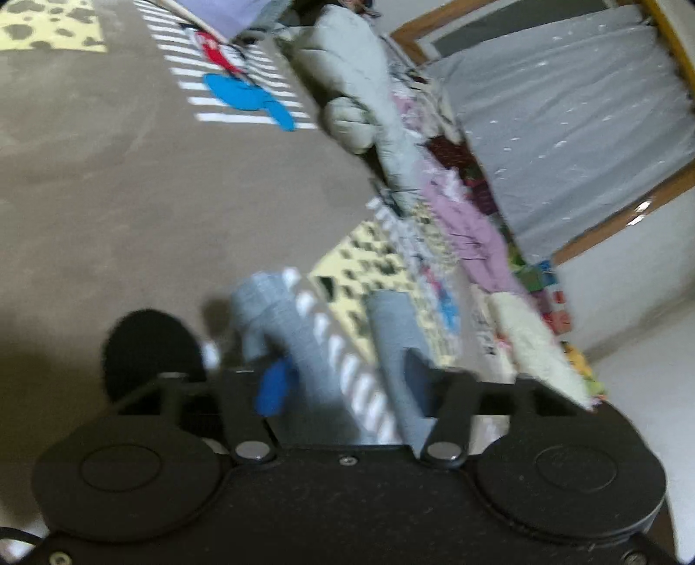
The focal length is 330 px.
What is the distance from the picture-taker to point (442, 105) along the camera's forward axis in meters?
1.208

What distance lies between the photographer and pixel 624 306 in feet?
4.822

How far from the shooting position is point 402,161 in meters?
0.670

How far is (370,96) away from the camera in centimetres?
54.3

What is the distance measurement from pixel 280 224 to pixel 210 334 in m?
0.146

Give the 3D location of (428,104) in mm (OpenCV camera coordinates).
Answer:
(324, -713, 1151)

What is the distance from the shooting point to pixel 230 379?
89mm

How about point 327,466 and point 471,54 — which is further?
point 471,54

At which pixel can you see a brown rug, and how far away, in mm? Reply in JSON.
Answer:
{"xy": [108, 183], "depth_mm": 148}

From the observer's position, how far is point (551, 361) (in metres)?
0.954

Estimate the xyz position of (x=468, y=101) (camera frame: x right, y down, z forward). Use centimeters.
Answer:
(56.3, -84.2, 128.3)

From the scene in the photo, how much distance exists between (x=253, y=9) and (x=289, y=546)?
556 millimetres

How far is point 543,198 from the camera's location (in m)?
1.370

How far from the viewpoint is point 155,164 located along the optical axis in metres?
0.187

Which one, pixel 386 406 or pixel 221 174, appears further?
pixel 386 406

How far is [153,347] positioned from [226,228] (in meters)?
0.114

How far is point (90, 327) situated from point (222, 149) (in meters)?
0.206

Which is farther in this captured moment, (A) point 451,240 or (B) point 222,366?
(A) point 451,240
